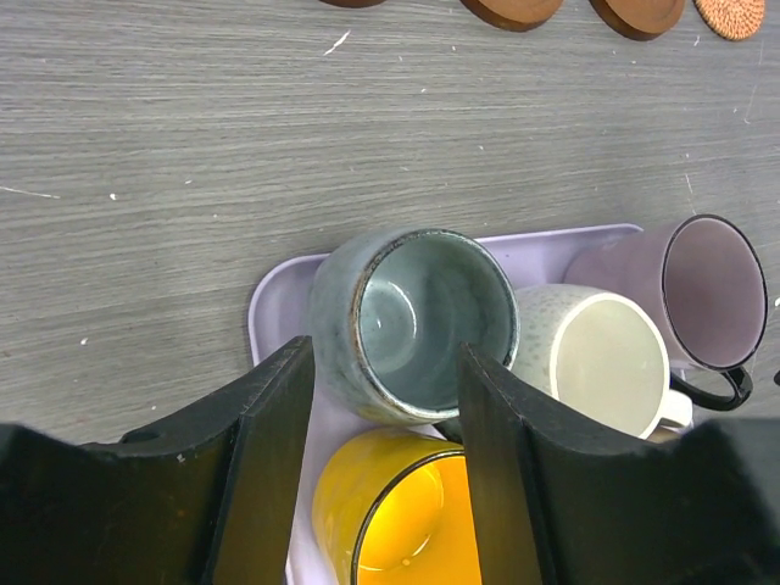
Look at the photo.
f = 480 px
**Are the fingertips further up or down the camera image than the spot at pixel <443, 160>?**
Down.

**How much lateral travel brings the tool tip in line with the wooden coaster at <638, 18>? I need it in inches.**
Right: 7.9 in.

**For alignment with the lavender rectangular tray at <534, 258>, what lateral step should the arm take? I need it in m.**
Right: 0.101 m.

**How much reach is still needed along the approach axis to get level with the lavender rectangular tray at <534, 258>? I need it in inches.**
Approx. 5.8 in.

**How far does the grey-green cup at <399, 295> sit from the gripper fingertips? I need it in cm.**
Approx. 12.5 cm.

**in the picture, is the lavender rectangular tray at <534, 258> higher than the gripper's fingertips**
Yes.

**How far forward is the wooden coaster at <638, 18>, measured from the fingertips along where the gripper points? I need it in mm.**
Approx. 333 mm.

